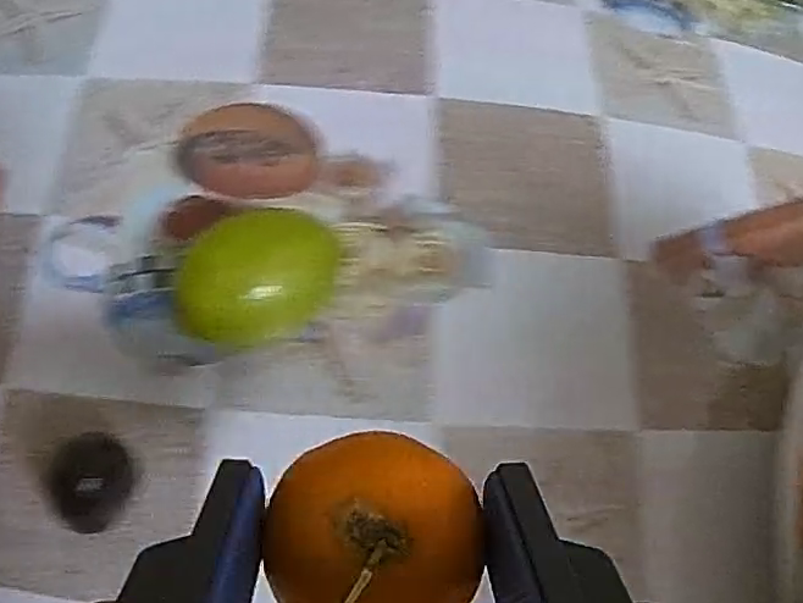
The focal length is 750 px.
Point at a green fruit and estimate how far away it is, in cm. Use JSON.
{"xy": [253, 275], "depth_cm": 19.8}
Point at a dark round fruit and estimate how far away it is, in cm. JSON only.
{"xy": [90, 473], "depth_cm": 18.3}
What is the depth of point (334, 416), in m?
0.216
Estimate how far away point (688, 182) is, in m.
0.265
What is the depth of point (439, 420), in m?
0.218
